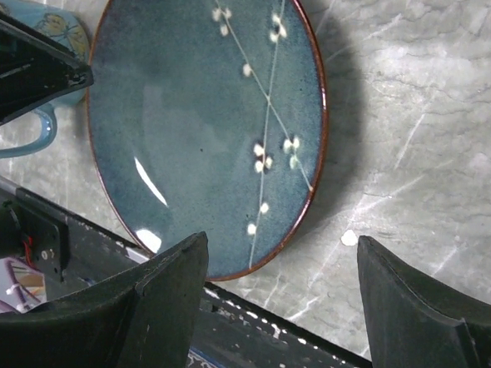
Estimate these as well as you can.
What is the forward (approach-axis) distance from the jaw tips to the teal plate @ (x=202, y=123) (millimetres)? 117 millimetres from the fingertips.
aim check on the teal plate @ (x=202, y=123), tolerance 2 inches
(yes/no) No
